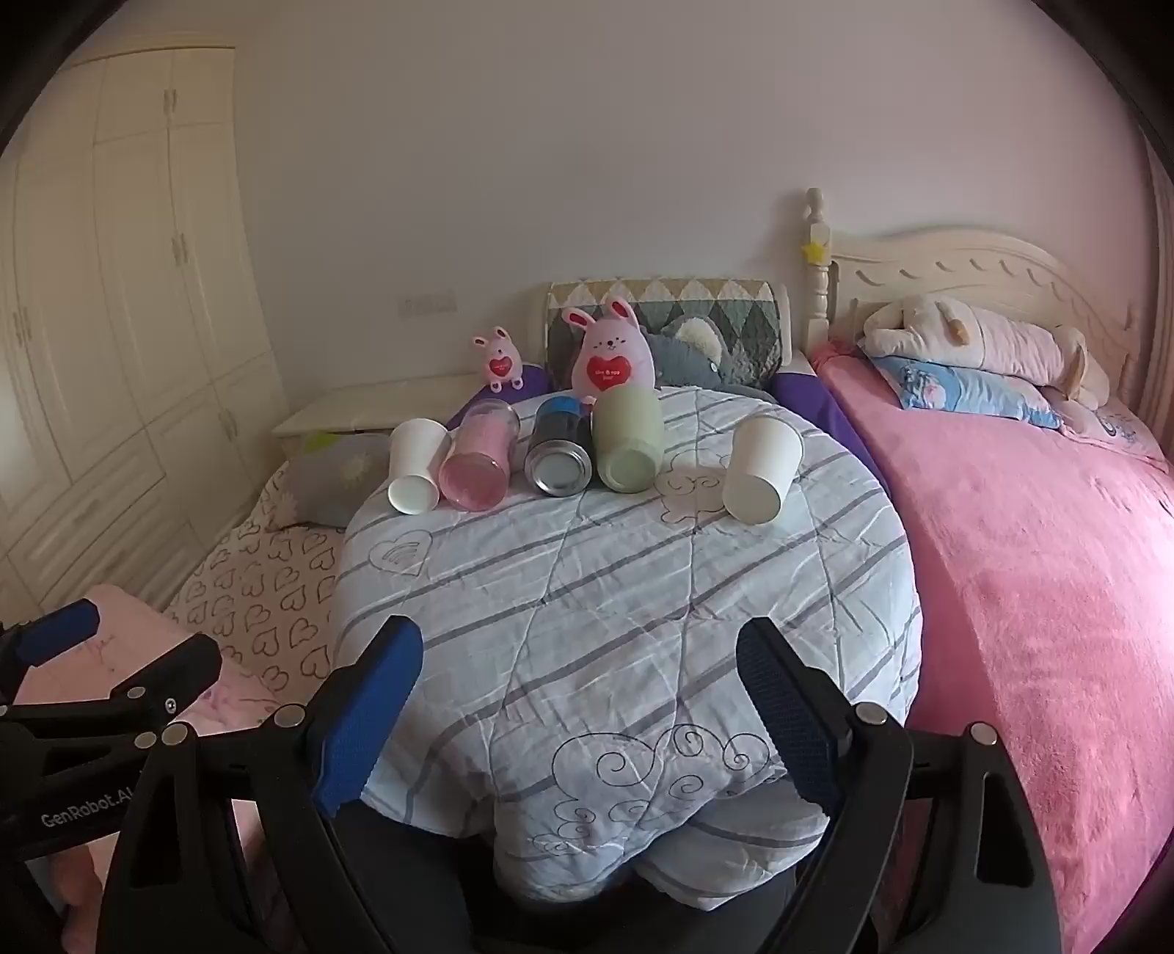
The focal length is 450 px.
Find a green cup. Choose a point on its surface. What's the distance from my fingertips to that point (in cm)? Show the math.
Where the fingertips would meet: at (581, 627), depth ≈ 12.9 cm
Green cup: at (625, 415), depth ≈ 42.6 cm
Forward = object depth − fingertip depth = 42.6 − 12.9 = 29.7 cm
Right of the fingertips ≈ 4.4 cm
Down from the fingertips ≈ -11.9 cm
Distance = √(forward² + right² + down²) = √(29.7² + 4.4² + (-11.9)²) = 32.3 cm
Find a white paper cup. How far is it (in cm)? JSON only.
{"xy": [417, 442], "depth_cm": 43.3}
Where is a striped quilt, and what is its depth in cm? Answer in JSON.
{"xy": [580, 720], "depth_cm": 23.7}
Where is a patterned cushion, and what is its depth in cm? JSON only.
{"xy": [743, 310], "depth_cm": 108.1}
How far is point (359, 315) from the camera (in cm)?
151.4
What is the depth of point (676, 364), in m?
1.029
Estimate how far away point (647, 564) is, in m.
0.341
